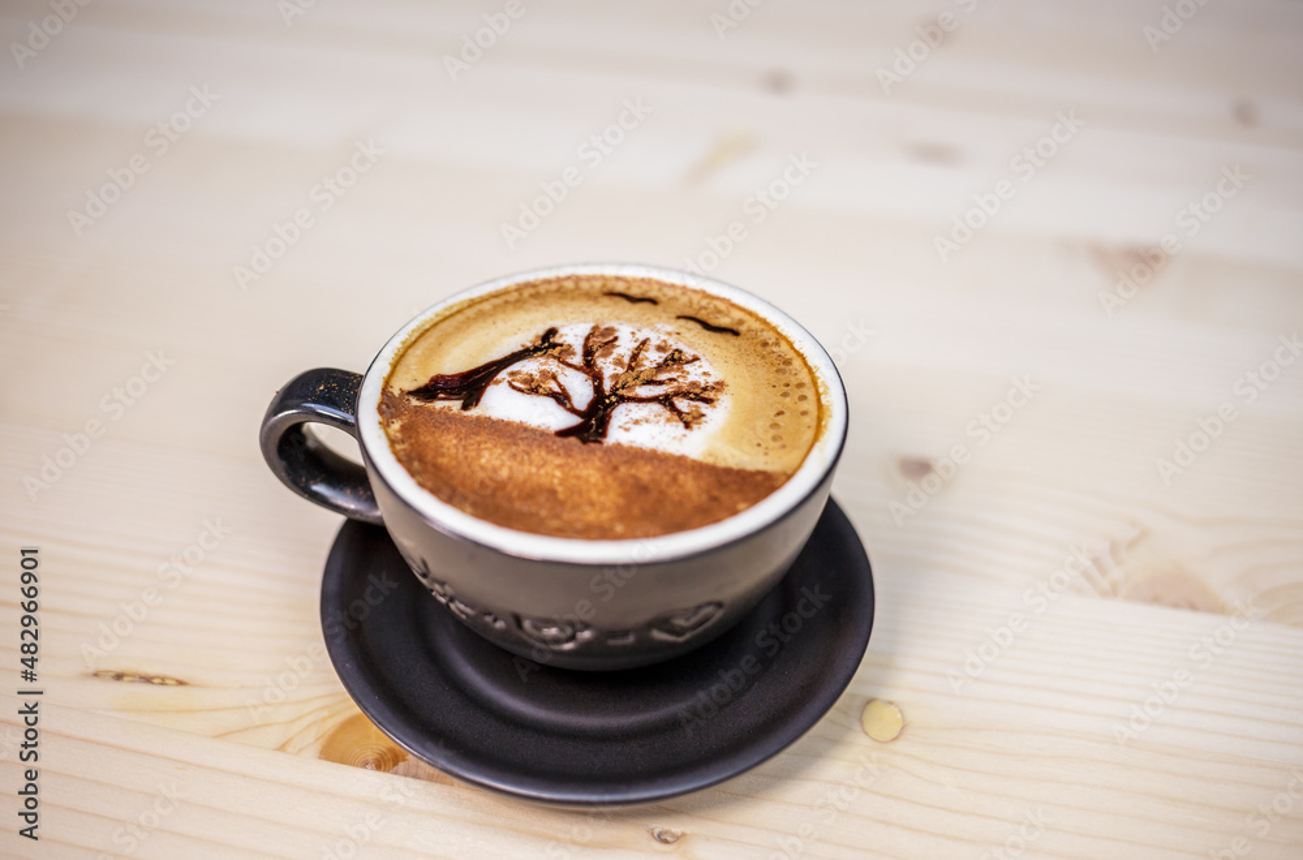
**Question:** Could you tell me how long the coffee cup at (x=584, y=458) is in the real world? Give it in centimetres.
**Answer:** Around 13.7cm

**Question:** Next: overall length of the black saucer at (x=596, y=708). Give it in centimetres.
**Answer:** Around 12.4cm

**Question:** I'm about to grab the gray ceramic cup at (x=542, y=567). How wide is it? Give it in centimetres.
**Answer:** Around 12.2cm

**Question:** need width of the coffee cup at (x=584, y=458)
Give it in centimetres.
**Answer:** Around 9.7cm

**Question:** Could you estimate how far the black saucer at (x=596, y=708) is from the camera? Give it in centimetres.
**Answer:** Around 32.8cm

